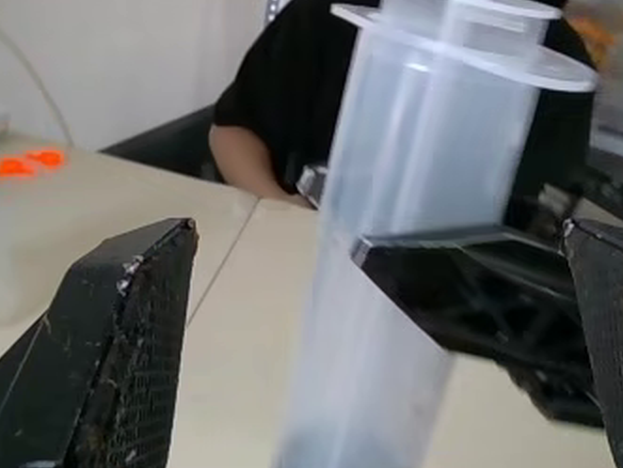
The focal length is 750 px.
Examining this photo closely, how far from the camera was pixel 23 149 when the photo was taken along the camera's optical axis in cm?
71.5

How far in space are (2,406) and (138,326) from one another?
0.016 metres

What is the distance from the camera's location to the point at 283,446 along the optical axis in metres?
0.212

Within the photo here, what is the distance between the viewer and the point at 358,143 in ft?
0.530

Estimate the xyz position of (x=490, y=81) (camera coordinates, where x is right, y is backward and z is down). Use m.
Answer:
(0.037, -0.152, -0.032)

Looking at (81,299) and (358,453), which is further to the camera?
(358,453)

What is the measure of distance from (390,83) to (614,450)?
8.8 centimetres

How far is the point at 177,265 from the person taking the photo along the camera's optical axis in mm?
96

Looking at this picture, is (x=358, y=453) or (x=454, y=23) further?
(x=358, y=453)

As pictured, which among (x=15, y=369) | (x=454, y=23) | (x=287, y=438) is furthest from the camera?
(x=287, y=438)

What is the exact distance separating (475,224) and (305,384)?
6.2 centimetres

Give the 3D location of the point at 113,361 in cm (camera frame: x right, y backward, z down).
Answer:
(-1.8, -6.9, 1.2)

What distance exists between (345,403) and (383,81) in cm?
7.9

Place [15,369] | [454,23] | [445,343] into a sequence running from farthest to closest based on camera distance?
[445,343], [454,23], [15,369]

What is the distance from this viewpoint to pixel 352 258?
16.2cm

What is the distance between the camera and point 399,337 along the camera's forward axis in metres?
0.172

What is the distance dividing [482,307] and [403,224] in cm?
2.5

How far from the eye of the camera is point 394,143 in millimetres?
154

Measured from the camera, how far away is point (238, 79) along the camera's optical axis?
3.354 ft

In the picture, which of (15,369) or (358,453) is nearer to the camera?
(15,369)

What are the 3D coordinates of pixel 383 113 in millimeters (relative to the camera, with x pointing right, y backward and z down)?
(15, -154, -25)

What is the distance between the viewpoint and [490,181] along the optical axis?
0.161 metres
